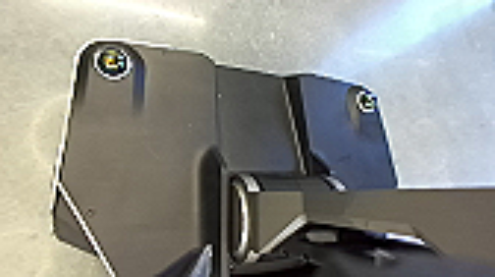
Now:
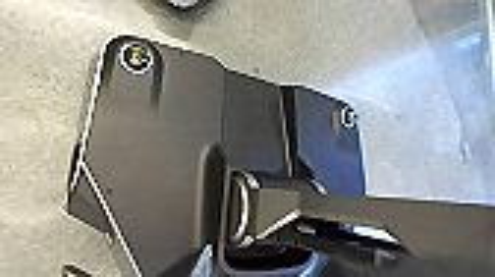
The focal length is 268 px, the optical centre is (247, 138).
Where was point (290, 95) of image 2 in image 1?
[295, 85]
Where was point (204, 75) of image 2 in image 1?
[192, 72]
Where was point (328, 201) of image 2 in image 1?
[338, 202]
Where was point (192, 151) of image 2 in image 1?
[184, 158]
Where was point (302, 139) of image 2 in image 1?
[313, 132]
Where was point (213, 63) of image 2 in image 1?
[202, 59]
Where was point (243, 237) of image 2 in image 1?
[246, 252]
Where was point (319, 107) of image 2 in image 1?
[330, 94]
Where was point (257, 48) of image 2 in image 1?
[259, 43]
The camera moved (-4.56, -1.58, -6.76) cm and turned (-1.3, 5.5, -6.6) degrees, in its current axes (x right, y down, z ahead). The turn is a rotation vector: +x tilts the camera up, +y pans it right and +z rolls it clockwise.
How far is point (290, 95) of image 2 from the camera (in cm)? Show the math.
Same point in image 1: (295, 85)
Lens distortion: small
Without the rotation = (295, 85) rotated by (1.3, -5.5, 6.6) degrees = (275, 84)
Disparity in x = 275 − 290 = -15 px
Pixels from centre = 275 − 247 = 28 px
Depth = (focal length × move right − pixels from centre × move ahead) / disparity = (268 × (-4.56) − 28 × (-6.76)) / (-15) = (-1222.08 − (-189.28)) / (-15) = -1032.8 / (-15) = 68.9 cm
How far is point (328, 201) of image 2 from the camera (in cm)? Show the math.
Same point in image 1: (338, 202)
Lens distortion: small
Without the rotation = (338, 202) rotated by (1.3, -5.5, 6.6) degrees = (303, 202)
Disparity in x = 303 − 328 = -25 px
Pixels from centre = 303 − 247 = 56 px
Depth = (focal length × move right − pixels from centre × move ahead) / disparity = (268 × (-4.56) − 56 × (-6.76)) / (-25) = (-1222.08 − (-378.56)) / (-25) = -843.52 / (-25) = 33.7 cm
